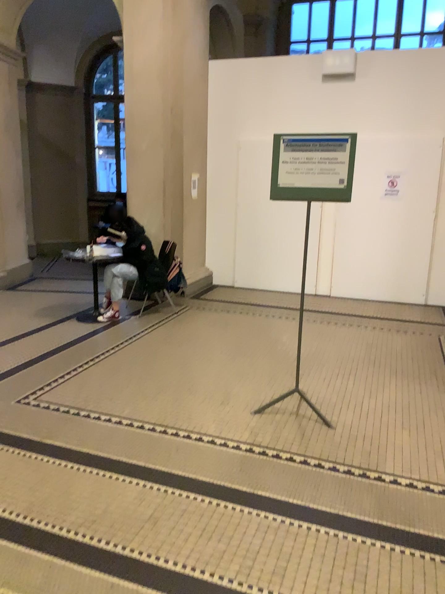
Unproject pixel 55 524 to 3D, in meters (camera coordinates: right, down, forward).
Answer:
(-0.74, 1.04, 2.20)

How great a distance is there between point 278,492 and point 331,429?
0.78 meters

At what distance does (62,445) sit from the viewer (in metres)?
2.84

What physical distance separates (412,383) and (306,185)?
1889 millimetres

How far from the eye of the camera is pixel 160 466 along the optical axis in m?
2.66

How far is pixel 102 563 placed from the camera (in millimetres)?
1997

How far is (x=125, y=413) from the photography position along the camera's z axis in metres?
3.27

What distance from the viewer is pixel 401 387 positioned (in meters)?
3.79

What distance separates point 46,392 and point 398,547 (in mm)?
2512

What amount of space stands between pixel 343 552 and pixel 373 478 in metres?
0.64

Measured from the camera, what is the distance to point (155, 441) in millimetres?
2926

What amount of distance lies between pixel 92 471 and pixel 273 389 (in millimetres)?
1567

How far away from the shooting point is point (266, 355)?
4477 millimetres

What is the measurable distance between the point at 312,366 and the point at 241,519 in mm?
2114

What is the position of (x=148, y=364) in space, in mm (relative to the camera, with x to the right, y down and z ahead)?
(-621, 625, 4172)

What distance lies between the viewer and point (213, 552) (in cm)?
207

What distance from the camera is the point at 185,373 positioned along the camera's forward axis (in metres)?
3.99

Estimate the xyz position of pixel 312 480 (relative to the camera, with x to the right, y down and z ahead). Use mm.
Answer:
(480, 997, 2588)
